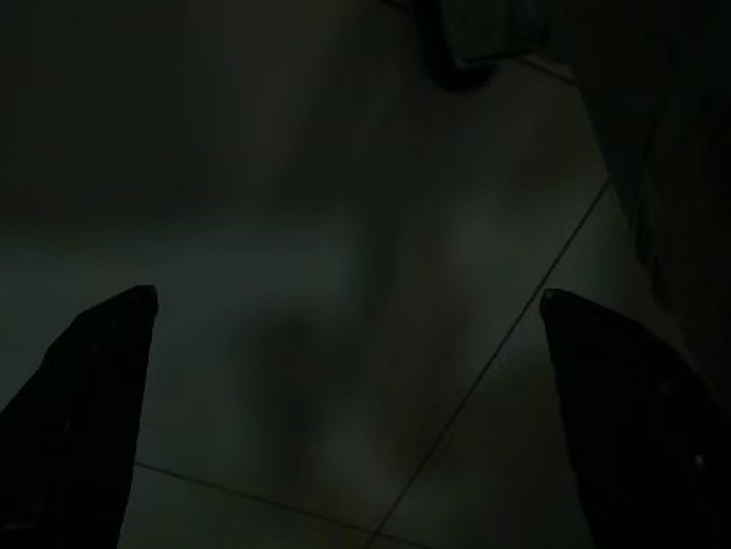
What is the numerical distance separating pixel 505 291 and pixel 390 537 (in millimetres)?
324

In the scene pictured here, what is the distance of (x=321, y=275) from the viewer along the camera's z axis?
0.633m

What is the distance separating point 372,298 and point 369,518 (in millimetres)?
279

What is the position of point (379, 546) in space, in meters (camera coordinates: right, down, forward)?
(0.014, 0.302, 0.814)

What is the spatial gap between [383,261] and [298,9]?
8.98 inches

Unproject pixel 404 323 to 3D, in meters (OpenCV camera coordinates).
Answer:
(0.035, 0.044, 0.670)

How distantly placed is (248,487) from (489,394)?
26.6 cm

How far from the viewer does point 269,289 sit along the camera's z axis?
2.069ft

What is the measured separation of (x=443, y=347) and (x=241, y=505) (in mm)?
278

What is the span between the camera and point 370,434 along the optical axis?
73.1 cm

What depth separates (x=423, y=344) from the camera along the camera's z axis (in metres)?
0.685

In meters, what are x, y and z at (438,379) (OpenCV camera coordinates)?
(0.069, 0.101, 0.708)

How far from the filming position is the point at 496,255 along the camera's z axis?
0.652m

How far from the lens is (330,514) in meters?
0.779

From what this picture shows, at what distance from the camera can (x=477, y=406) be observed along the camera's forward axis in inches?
28.85

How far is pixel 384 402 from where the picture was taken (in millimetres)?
712

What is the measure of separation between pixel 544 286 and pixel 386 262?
0.497 feet

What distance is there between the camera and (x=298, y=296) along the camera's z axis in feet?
2.094
